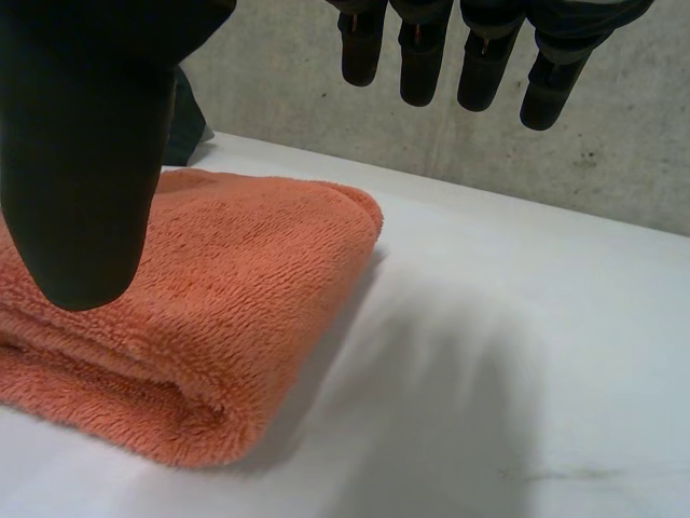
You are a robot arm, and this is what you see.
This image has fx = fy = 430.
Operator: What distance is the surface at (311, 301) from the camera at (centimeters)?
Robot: 17.9 centimeters, roughly.
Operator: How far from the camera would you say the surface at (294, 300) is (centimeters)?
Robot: 17.1 centimeters, roughly.
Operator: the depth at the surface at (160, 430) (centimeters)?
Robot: 14.6 centimeters from the camera.
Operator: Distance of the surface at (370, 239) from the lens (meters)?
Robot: The camera is 0.261 meters from the surface at (370, 239).
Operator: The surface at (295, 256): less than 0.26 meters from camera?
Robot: yep
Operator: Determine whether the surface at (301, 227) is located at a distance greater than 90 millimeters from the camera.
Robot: yep
